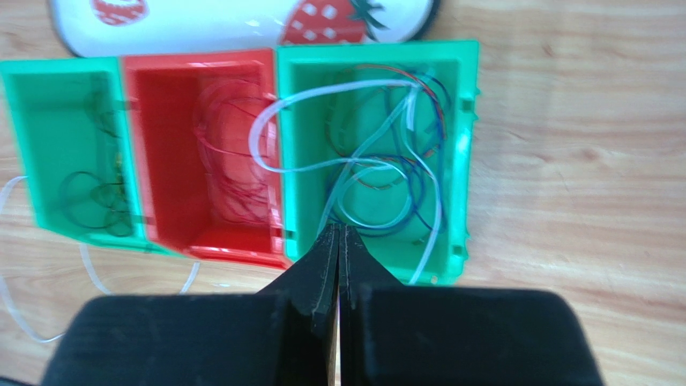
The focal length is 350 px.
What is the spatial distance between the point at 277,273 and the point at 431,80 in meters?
0.229

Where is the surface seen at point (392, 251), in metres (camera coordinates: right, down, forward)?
(0.045, 0.050, 0.290)

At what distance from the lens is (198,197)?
32.3 cm

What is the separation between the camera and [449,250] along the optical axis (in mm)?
219

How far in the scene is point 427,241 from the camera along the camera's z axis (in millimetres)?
297

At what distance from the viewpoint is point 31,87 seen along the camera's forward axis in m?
0.287

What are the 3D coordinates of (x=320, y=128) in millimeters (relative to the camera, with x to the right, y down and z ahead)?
(-15, -51, 278)

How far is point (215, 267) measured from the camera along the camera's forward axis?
1.204ft

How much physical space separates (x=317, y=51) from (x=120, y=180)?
277mm

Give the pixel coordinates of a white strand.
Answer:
[385, 127]

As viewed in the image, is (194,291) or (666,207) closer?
(666,207)

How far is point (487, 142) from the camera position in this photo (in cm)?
27.1

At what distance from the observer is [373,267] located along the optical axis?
0.307 feet

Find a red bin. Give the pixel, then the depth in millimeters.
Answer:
(161, 89), 270 millimeters

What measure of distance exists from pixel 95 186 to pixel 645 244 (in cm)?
48.8

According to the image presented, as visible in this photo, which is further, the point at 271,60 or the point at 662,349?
the point at 662,349

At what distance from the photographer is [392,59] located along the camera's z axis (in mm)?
199

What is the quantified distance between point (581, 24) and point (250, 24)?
25.1 centimetres

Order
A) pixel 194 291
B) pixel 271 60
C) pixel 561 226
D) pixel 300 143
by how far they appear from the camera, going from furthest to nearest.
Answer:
1. pixel 194 291
2. pixel 561 226
3. pixel 300 143
4. pixel 271 60
